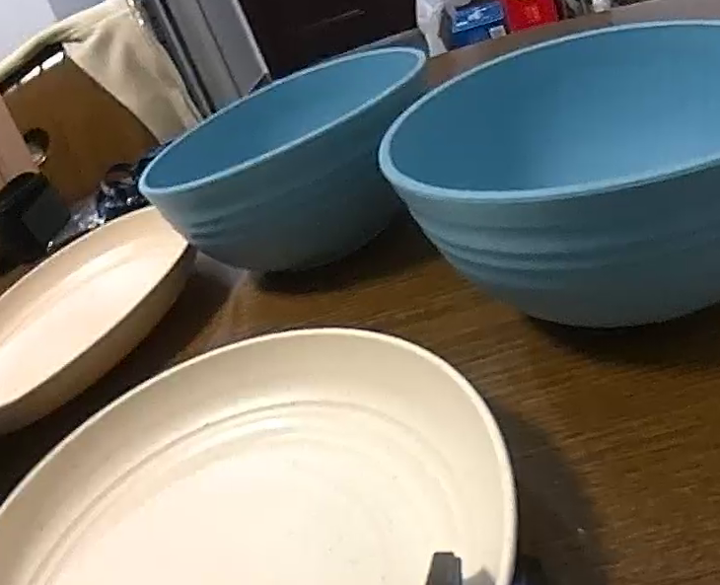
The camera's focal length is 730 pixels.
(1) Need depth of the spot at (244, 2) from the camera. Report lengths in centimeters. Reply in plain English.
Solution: Measured from the camera, the spot at (244, 2) is 473.3 cm away.
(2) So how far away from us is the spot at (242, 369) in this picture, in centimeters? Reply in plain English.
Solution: From the lens, the spot at (242, 369) is about 23.9 cm away.
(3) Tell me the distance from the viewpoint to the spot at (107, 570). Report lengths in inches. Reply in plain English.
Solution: The spot at (107, 570) lies at roughly 8.0 in from the camera.
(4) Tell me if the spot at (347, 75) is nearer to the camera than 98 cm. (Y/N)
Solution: Y
